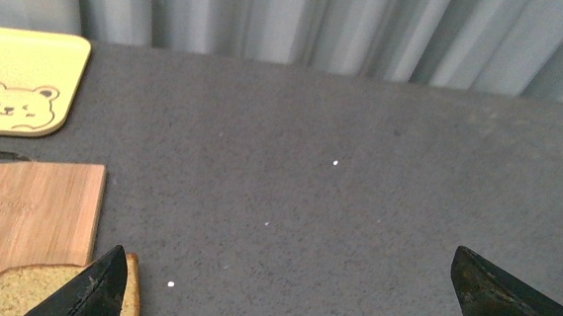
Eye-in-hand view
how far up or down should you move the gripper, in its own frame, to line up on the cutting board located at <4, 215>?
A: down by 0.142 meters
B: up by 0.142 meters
A
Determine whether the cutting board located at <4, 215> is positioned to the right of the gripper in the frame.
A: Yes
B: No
B
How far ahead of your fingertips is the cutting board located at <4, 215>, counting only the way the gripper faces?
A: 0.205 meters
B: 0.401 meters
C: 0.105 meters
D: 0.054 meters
A
